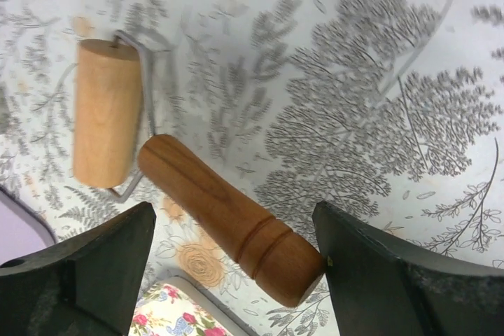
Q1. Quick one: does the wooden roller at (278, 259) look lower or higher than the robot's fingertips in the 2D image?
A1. Lower.

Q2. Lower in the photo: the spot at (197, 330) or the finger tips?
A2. The spot at (197, 330).

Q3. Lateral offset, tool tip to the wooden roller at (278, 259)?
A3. 1.8 cm to the right.

